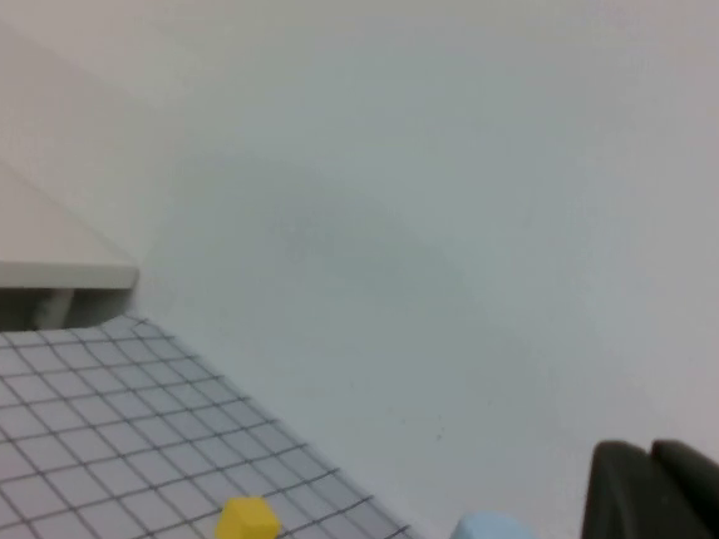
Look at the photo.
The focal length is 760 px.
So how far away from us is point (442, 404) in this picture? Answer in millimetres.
647 millimetres
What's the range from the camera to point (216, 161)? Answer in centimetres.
79.7 centimetres
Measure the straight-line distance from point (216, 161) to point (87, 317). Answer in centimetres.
28.6 centimetres
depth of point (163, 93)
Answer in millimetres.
837 millimetres
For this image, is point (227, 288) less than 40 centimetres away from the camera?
Nope
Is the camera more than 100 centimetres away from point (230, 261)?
Nope
